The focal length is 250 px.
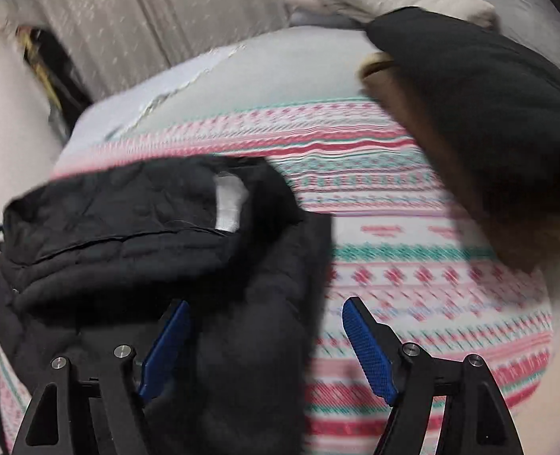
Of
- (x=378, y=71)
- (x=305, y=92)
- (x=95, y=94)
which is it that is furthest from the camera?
(x=95, y=94)

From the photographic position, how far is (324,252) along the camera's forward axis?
19.4cm

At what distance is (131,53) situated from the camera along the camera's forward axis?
134.6 cm

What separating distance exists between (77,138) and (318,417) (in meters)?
1.130

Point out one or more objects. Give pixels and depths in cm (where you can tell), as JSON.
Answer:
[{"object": "blanket", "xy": [425, 275], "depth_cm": 17.8}, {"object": "jacket", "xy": [155, 243]}, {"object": "white label", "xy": [228, 203]}]

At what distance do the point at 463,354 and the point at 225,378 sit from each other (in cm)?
17.4

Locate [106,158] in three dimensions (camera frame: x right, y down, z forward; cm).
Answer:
(-41.3, -17.0, 46.6)

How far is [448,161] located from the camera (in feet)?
0.697

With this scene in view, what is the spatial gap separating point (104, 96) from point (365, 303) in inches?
90.97

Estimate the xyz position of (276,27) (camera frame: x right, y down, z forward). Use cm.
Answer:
(-0.5, -183.9, 171.4)

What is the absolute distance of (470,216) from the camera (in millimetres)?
195

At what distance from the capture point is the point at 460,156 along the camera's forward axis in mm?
186

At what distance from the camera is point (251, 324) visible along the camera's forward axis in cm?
13.6

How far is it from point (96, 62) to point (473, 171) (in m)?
2.349

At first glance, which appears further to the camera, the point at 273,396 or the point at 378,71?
the point at 378,71

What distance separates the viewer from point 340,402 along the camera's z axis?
135mm

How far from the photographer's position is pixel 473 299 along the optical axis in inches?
6.04
